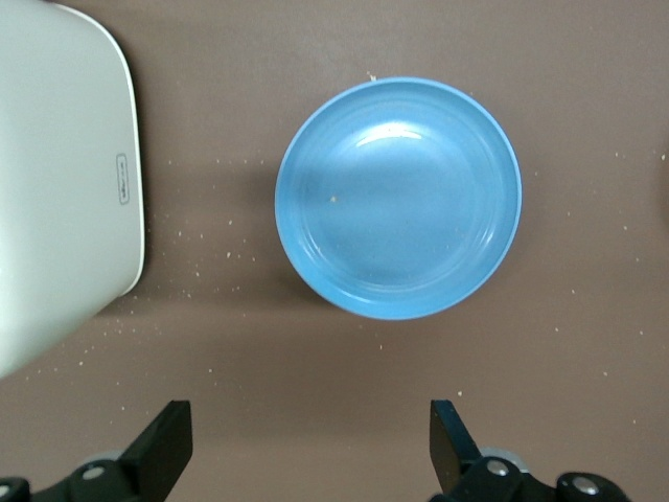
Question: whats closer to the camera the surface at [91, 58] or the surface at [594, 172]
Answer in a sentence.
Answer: The surface at [91, 58] is closest.

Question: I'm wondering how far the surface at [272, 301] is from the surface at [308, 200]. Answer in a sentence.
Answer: It comes to 106 mm.

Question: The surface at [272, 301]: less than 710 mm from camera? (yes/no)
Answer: Yes

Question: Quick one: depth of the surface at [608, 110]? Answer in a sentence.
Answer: The depth is 325 mm.

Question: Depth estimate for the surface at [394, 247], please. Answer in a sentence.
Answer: The depth is 358 mm.

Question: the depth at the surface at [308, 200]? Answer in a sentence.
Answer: I'd estimate 342 mm.

